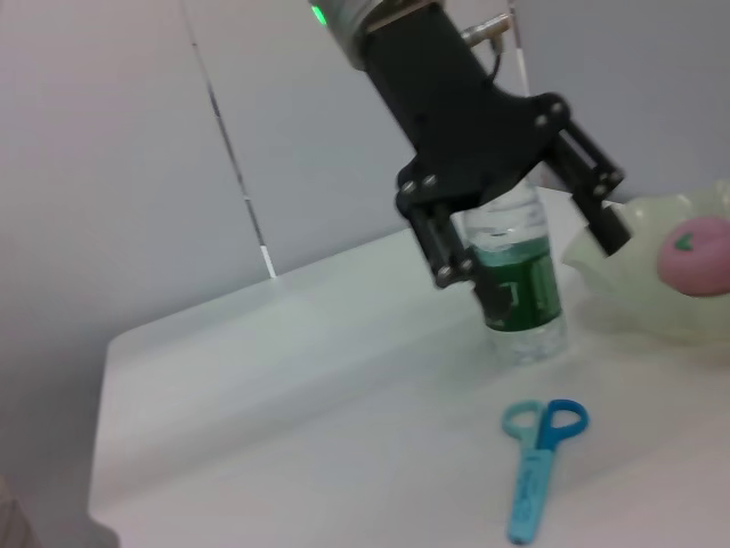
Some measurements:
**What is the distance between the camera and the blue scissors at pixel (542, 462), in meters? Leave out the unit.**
0.397

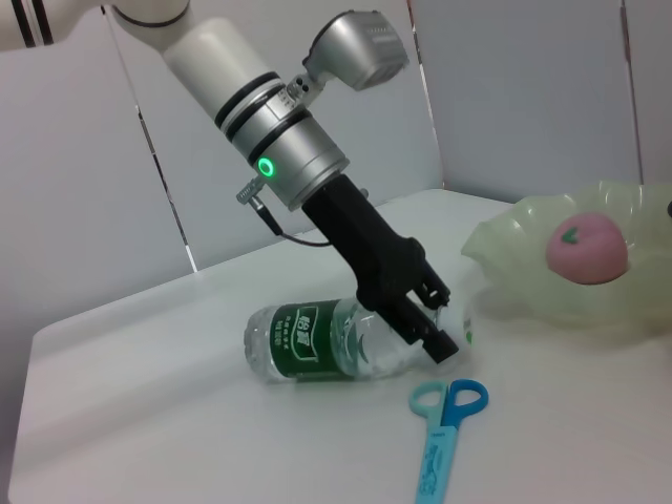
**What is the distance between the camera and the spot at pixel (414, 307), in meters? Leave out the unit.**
0.444

